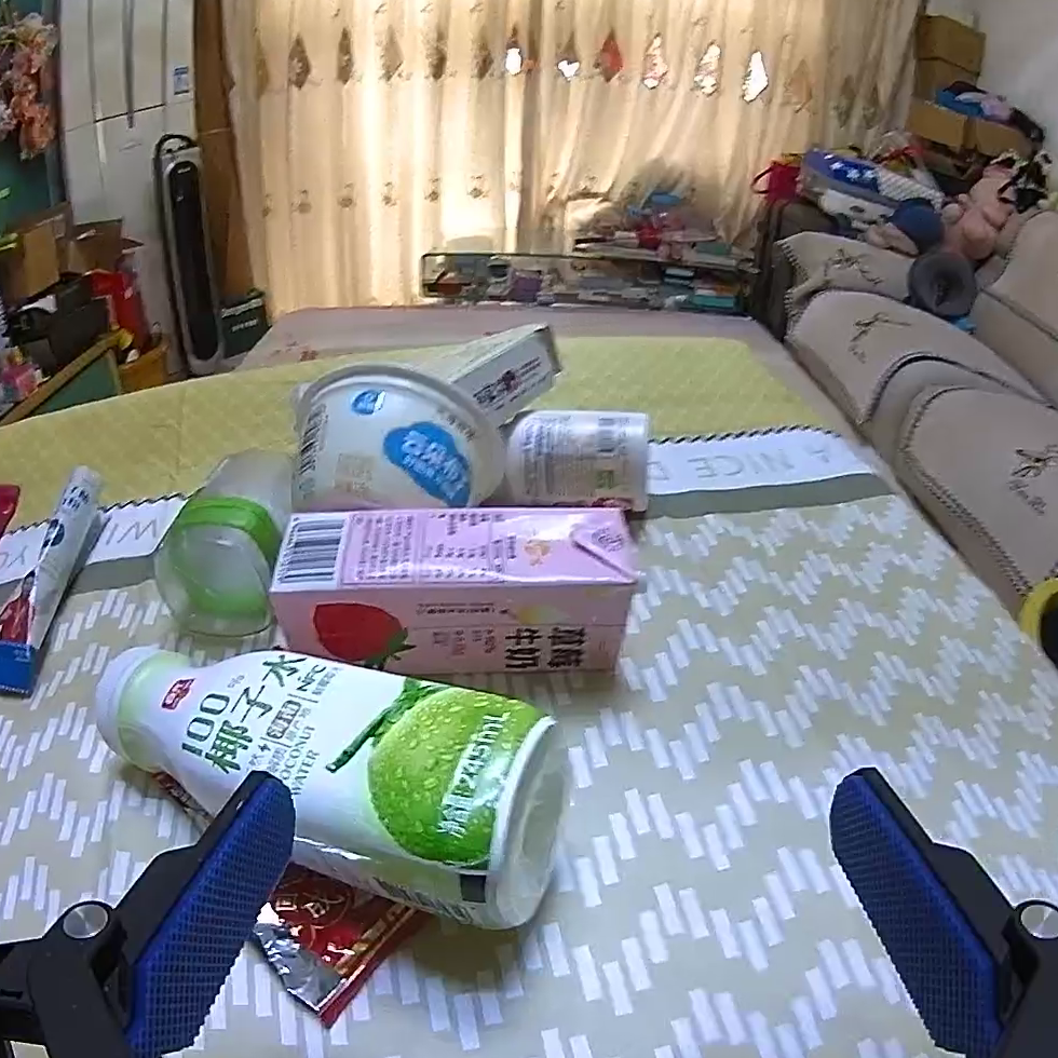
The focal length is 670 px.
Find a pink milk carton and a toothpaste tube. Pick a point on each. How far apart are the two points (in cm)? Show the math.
Pink milk carton: at (479, 586), depth ~ 20.7 cm
Toothpaste tube: at (5, 664), depth ~ 20.9 cm
Offset across the image ~ 21.0 cm
Depth offset = 20.9 - 20.7 = 0.2 cm
Total distance = sqrt(offset across the image**2 + depth offset**2) = sqrt(21.0**2 + 0.2**2) = 21.0 cm
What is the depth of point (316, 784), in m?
0.138
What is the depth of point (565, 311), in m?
2.206
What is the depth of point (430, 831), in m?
0.128
